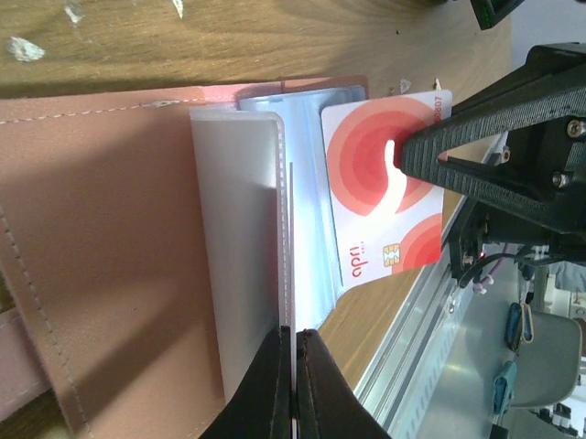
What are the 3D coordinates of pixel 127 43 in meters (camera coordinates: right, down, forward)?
(-0.043, -0.047, 0.092)

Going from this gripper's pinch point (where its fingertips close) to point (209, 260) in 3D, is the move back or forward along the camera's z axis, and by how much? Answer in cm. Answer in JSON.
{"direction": "forward", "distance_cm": 2.0}

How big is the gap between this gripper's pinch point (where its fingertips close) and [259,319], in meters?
0.020

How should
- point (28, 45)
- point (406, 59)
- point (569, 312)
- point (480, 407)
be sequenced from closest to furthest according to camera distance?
point (28, 45), point (406, 59), point (480, 407), point (569, 312)

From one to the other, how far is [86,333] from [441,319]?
31.8 cm

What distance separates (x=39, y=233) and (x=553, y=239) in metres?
0.411

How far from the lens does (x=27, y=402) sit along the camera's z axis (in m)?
0.082

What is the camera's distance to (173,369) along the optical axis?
112mm

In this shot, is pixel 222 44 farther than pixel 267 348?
Yes

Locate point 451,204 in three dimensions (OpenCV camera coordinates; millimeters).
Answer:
(150, -18, 335)

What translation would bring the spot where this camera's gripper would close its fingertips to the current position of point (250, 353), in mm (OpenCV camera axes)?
(-14, 7, 18)

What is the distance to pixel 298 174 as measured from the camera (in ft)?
0.452

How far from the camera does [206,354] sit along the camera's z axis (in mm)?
122

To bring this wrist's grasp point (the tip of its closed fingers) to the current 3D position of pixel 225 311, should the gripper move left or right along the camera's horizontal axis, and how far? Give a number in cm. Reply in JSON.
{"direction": "left", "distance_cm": 2.2}

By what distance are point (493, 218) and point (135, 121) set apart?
0.379m

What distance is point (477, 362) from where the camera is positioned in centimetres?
48.4

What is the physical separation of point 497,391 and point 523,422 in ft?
3.335

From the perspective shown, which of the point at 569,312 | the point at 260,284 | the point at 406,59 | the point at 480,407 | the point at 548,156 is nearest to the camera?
the point at 260,284

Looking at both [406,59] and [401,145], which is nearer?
[401,145]

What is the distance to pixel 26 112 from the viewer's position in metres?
0.077

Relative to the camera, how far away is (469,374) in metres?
0.449

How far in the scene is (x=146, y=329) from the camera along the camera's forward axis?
0.104 meters

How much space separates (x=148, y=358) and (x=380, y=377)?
0.589 feet

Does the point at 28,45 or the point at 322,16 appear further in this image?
the point at 322,16

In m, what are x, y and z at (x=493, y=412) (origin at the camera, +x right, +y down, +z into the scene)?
(0.356, 0.334, 0.628)

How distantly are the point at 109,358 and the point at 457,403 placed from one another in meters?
0.435

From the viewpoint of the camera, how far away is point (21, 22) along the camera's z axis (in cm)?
7.5
